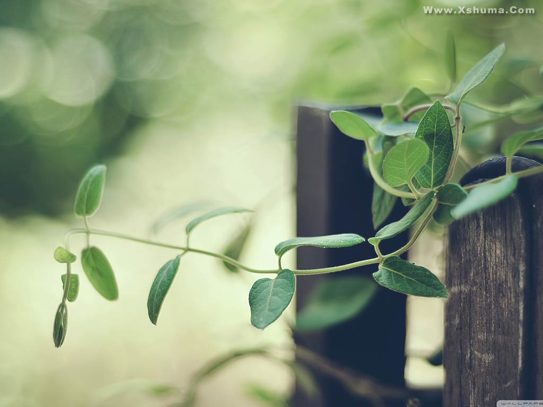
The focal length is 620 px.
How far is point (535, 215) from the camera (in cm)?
32.4
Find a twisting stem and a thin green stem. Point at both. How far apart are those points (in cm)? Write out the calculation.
Twisting stem: pixel (456, 144), depth ~ 31.9 cm
Thin green stem: pixel (219, 255), depth ~ 34.5 cm
Offset across the image ~ 13.7 cm
Depth offset = 34.5 - 31.9 = 2.6 cm
Distance = sqrt(offset across the image**2 + depth offset**2) = sqrt(13.7**2 + 2.6**2) = 13.9 cm
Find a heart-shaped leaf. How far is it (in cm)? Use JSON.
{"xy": [435, 146], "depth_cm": 31.1}
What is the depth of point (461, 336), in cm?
36.7
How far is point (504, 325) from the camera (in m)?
0.34
